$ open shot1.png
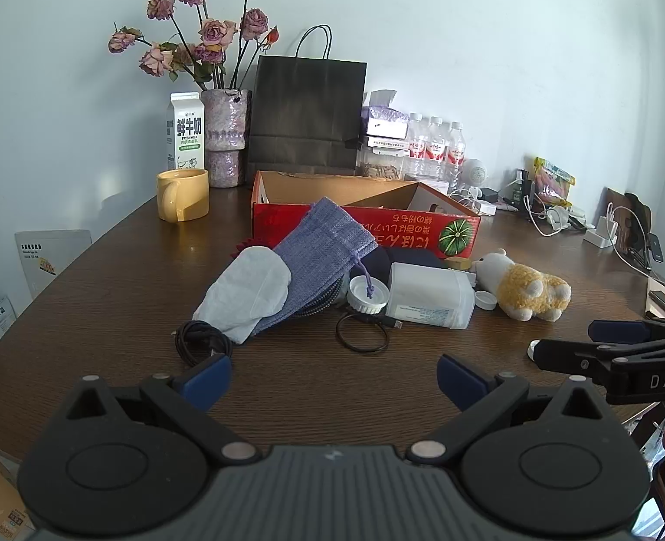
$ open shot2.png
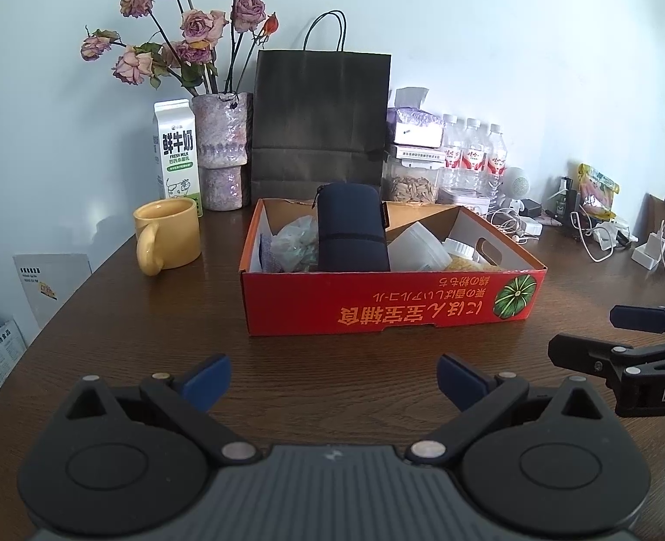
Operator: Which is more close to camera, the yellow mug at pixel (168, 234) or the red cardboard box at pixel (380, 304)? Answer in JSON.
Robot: {"value": "red cardboard box"}
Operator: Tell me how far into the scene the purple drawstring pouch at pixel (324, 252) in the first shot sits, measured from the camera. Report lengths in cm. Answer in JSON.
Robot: {"value_cm": 29.7}
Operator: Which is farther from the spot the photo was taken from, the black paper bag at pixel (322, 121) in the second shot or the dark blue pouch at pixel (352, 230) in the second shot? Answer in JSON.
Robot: {"value": "black paper bag"}
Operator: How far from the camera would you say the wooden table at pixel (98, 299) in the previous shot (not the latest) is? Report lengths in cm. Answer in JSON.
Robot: {"value_cm": 28.6}
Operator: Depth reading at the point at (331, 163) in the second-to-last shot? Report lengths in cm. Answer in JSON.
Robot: {"value_cm": 73.5}
